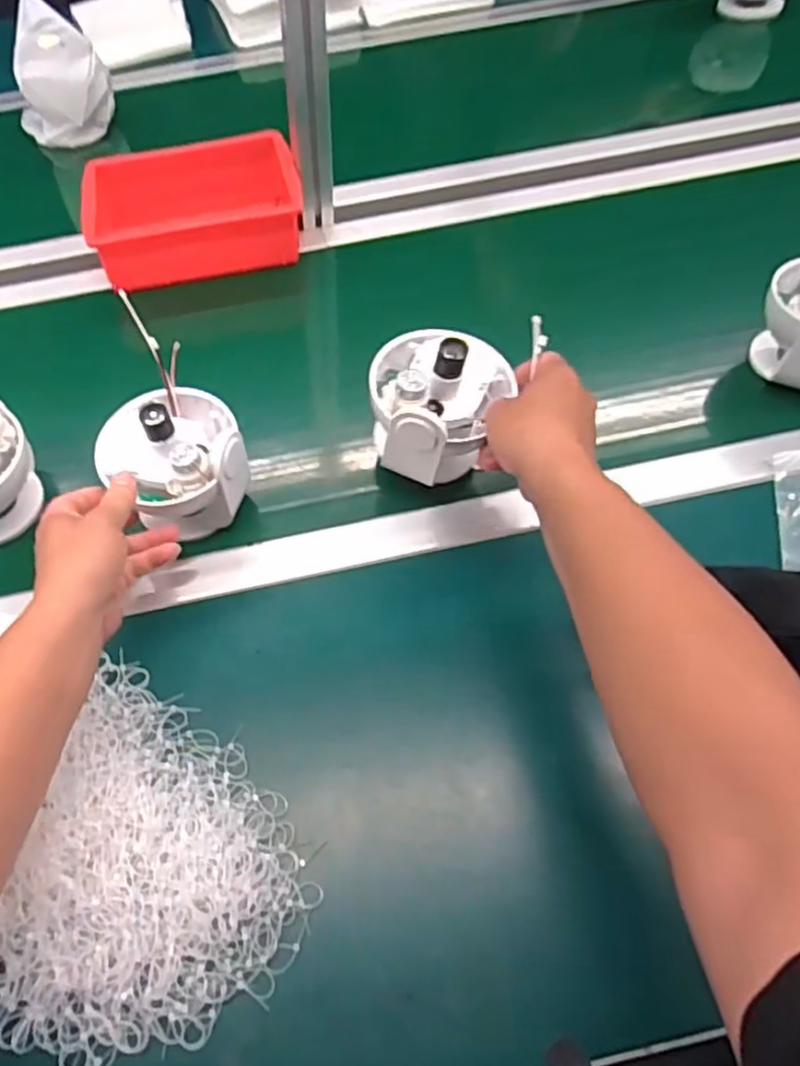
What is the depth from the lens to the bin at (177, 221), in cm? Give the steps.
Edges: (82, 231), (302, 194)
Actual span parallel to the image plane ≈ 26.6 cm
Span in pixels = sqrt((302 - 82)^2 + (231 - 194)^2) = 223 px
Focal length ≈ 670 px
Distance = focal length * actual span / span in pixels = 670 * 26.6 / 223 = 79.9 cm
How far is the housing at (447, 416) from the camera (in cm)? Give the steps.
Edges: (436, 328), (436, 486)
Actual span parallel to the image plane ≈ 13.0 cm
Span in pixels = 486 - 328 = 158 px
Distance = focal length * actual span / span in pixels = 670 * 13.0 / 158 = 55.1 cm
